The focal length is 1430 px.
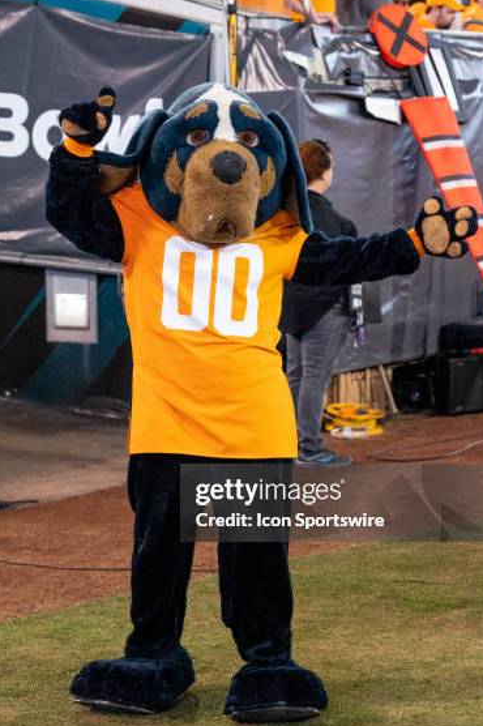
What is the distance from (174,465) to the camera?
4.37m

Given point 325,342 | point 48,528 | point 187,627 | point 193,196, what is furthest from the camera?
point 325,342

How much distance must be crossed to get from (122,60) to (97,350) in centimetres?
216

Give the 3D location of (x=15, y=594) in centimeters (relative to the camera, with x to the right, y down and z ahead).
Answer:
(-96, 98, 605)

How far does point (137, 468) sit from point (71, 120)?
1.07 meters

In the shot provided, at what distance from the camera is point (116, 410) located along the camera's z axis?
35.1ft

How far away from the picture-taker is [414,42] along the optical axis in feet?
34.6

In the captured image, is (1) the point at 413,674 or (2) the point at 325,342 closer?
(1) the point at 413,674

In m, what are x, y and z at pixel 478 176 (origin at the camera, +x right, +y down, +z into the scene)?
(1.87, -1.47, 11.33)

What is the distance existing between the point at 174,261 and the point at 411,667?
164 centimetres

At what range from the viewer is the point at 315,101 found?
33.1 feet

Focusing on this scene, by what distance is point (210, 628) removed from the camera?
17.8 feet

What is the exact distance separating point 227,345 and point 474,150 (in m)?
7.32

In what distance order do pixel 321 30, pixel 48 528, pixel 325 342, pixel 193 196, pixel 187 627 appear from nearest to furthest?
1. pixel 193 196
2. pixel 187 627
3. pixel 48 528
4. pixel 325 342
5. pixel 321 30

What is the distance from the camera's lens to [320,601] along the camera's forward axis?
583 centimetres

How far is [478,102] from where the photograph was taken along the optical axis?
37.0 feet

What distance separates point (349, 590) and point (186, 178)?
233 cm

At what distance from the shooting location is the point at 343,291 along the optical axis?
8.75m

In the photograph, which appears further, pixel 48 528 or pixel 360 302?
pixel 360 302

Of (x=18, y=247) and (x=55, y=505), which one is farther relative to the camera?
(x=18, y=247)

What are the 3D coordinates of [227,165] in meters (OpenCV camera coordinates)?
(-0.04, -0.59, 4.24)

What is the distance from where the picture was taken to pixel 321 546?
272 inches

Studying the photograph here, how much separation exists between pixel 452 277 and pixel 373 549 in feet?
16.5
